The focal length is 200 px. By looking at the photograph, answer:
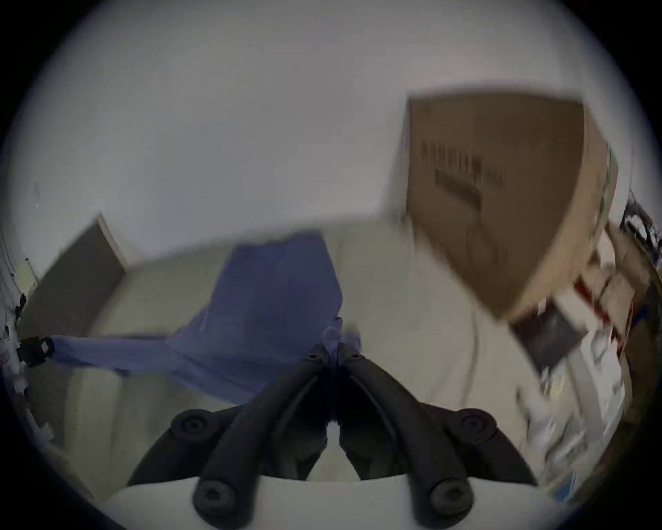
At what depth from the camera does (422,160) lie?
542 mm

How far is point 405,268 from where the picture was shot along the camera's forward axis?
45.9 centimetres

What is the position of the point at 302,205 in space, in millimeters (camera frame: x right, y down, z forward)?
(-108, -231, 729)

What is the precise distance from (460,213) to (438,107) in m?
0.306

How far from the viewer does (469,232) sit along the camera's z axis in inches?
15.85

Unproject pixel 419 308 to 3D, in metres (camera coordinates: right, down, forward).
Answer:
(0.180, 0.087, 0.367)

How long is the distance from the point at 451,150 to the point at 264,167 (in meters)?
0.592

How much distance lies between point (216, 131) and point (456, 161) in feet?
2.432

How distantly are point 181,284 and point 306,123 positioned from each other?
66.2 centimetres

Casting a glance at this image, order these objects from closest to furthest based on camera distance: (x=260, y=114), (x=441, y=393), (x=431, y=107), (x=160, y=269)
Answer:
(x=441, y=393), (x=431, y=107), (x=260, y=114), (x=160, y=269)

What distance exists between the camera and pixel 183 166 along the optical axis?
0.535 m

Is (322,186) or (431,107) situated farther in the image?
(322,186)

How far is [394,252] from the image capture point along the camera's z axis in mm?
515

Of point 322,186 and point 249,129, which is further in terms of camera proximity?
point 322,186

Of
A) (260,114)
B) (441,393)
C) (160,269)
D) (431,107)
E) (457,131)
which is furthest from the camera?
(160,269)

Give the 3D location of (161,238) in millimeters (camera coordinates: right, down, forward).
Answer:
(-806, -126, 697)

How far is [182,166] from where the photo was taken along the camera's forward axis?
21.00 inches

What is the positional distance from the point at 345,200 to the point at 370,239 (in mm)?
251

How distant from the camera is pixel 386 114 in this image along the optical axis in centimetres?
53.5

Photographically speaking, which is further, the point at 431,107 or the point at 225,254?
the point at 225,254

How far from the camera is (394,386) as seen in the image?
66mm

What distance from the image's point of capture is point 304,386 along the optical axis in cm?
7.2

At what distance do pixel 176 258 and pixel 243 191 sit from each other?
0.395 meters
